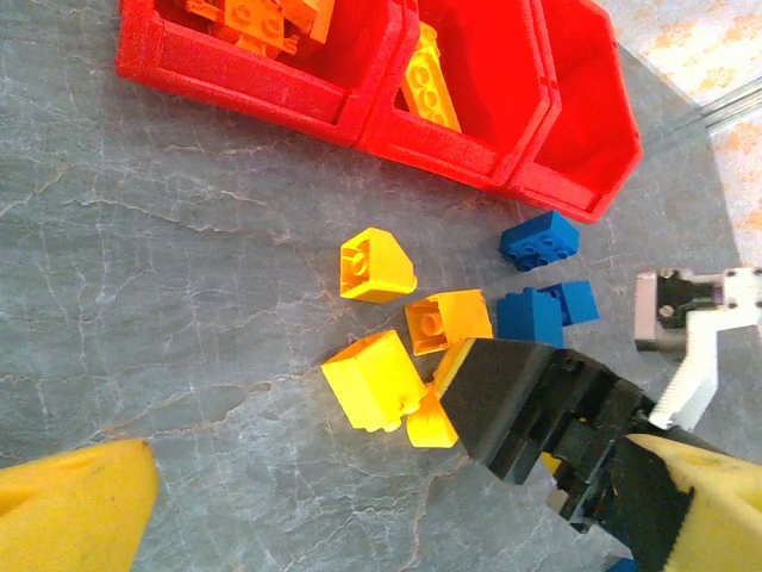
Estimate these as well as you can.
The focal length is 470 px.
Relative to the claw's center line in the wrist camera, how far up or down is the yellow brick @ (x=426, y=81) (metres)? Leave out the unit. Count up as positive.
0.059
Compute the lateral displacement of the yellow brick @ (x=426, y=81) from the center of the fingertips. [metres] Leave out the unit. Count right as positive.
0.030
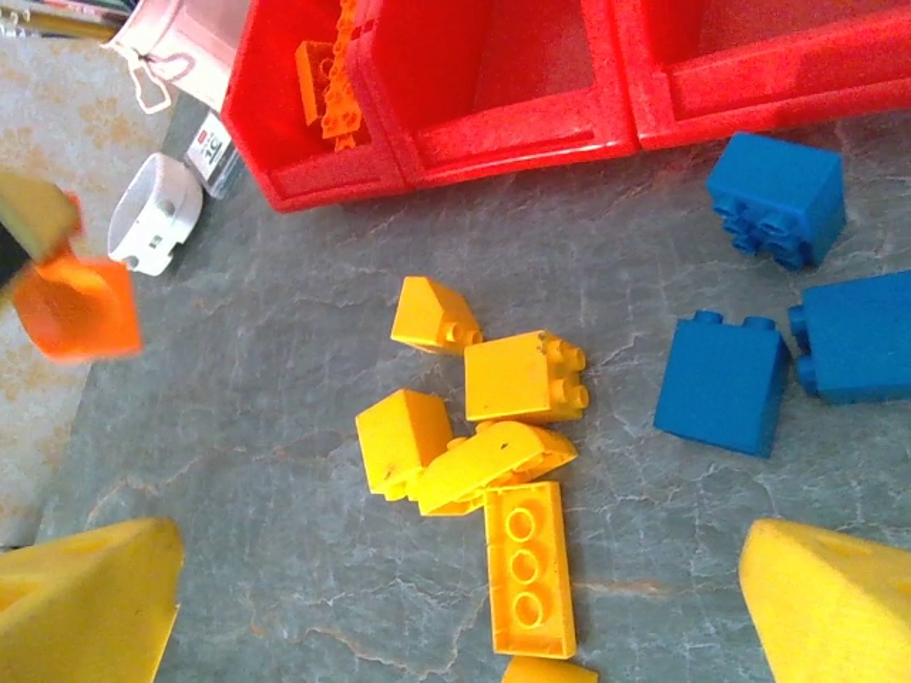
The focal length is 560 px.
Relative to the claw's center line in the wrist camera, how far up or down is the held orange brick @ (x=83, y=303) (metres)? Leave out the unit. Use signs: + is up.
0.002
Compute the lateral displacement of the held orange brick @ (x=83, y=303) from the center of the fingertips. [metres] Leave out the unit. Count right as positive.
-0.126
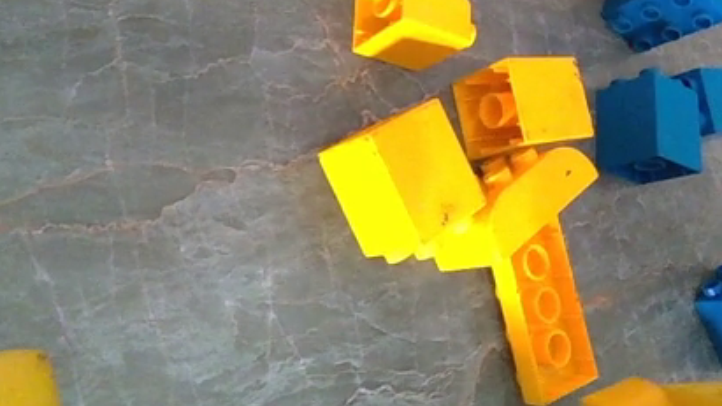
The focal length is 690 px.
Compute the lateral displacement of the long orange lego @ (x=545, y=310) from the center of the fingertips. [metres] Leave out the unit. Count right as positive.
0.058
